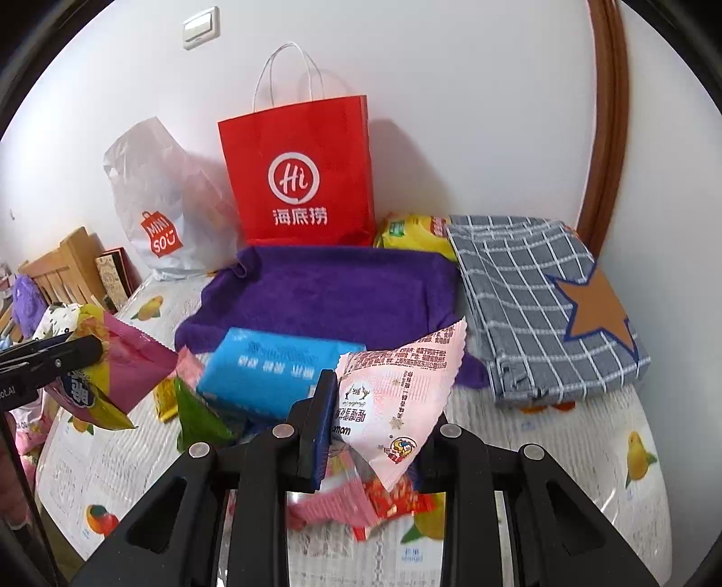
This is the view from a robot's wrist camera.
What is the distance between the camera and the spot at (565, 372) in cm? Leave out the unit. 24.5
Could you estimate how far the spot at (548, 197) is from the camera in cm? Leave out the unit. 45.2
In this picture, how far from the camera is the spot at (463, 170) in cm? Leave out the unit. 45.2
Which sits in front relative to the camera, the spot at (158, 280) or the spot at (558, 240)? spot at (558, 240)
Looking at this photo, what's the depth of the spot at (522, 361) in cm? Leave out the unit. 25.0
What is the distance between the camera and the spot at (294, 221) in cm? Leave out the unit. 42.7
